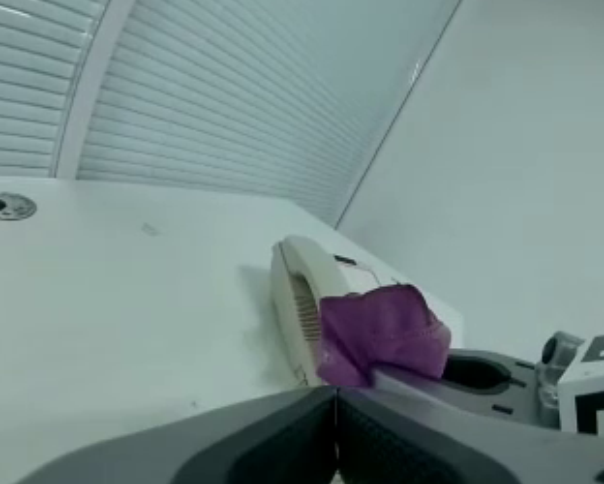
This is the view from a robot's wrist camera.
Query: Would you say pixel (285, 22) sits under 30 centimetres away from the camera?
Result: No.
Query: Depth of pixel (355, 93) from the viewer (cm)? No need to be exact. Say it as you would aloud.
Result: Ninety centimetres.
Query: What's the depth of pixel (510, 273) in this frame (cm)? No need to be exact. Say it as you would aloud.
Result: One hundred two centimetres.
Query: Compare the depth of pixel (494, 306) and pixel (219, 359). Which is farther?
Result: Pixel (494, 306).
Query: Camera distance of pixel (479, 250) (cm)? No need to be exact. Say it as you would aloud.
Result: One hundred eight centimetres.
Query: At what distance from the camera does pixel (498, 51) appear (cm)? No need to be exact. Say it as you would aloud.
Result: Ninety-seven centimetres.
